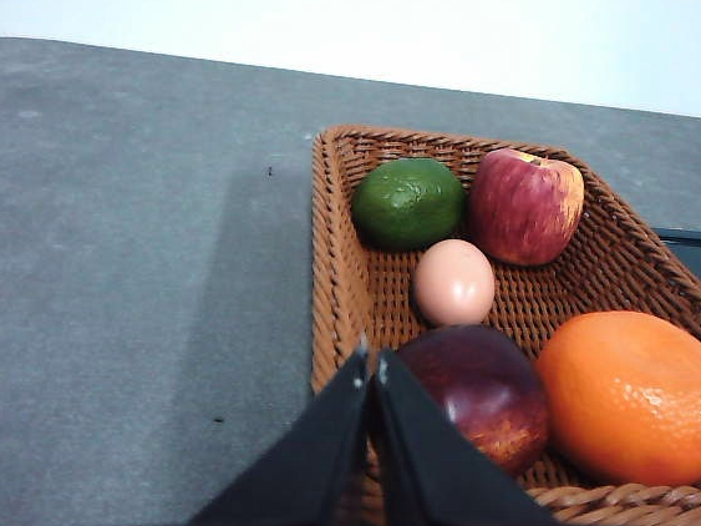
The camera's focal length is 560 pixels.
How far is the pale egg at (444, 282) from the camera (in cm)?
30.0
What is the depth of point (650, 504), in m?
0.179
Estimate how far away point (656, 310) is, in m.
0.297
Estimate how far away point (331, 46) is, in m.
0.702
